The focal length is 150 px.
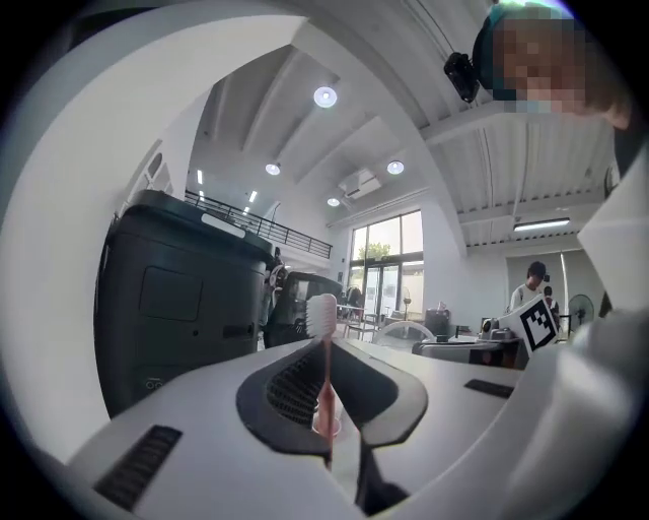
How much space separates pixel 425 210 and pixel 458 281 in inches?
97.04

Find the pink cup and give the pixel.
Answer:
[328, 424]

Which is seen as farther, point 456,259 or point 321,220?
point 321,220

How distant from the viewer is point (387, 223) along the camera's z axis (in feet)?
18.729

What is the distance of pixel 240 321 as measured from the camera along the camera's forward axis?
0.463 m

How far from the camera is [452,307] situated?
126.65 inches

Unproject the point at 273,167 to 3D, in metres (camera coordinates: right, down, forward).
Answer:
(-1.775, -3.311, 4.712)

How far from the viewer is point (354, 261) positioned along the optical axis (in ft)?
21.527

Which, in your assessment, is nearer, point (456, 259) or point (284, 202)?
point (456, 259)

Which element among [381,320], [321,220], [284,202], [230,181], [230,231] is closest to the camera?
[230,231]

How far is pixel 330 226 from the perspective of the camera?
296.54 inches

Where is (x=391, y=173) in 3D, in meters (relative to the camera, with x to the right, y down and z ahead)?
(2.219, -2.912, 4.384)

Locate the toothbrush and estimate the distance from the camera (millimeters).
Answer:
[326, 334], 97 millimeters

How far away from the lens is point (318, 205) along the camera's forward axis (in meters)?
7.142

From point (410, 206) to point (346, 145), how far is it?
9.885 feet

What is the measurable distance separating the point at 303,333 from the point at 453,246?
15.132ft

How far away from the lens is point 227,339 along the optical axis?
410 millimetres

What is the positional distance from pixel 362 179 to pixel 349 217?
6.058 ft

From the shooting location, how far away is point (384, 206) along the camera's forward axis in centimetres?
548.6
